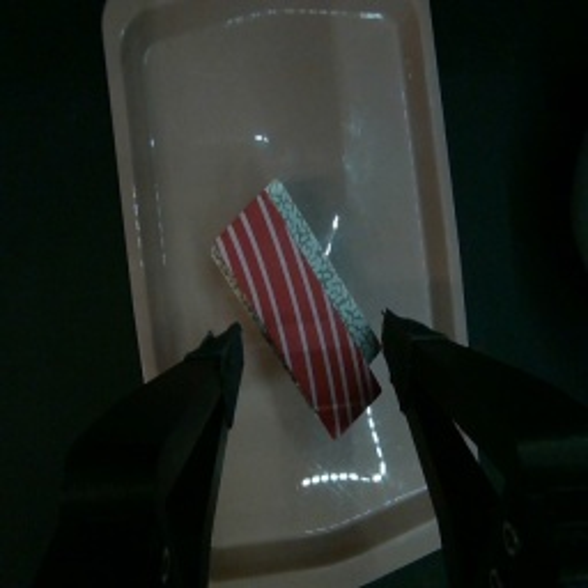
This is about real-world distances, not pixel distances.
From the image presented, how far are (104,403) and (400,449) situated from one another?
13.9 centimetres

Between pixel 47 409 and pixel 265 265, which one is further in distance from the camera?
pixel 47 409

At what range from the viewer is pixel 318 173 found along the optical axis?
6.62 inches

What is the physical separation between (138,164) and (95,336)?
0.060 meters

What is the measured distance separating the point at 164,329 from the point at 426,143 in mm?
138

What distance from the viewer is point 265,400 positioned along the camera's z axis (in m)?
0.167

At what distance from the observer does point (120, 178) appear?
0.150 m

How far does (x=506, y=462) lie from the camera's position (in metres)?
0.075

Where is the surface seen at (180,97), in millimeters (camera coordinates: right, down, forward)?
(-50, -68, 159)

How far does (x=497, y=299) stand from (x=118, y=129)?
18.8cm

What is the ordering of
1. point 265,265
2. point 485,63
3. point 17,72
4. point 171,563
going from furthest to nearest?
point 485,63 > point 17,72 > point 265,265 > point 171,563

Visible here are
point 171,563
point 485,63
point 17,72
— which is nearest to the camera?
point 171,563

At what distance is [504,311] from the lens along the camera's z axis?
0.602 feet

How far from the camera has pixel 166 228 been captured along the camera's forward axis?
16.0 centimetres

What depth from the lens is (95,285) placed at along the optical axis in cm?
15.7

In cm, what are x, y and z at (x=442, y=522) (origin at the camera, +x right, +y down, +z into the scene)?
(4.3, 4.9, 10.5)

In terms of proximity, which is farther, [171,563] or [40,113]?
[40,113]

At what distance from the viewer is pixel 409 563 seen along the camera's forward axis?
0.180 metres

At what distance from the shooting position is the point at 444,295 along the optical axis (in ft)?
0.577

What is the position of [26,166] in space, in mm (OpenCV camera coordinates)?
(-114, -43, 152)

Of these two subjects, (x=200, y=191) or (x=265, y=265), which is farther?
(x=200, y=191)

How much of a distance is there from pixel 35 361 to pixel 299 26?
16.2 centimetres

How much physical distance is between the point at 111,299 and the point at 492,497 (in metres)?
0.154
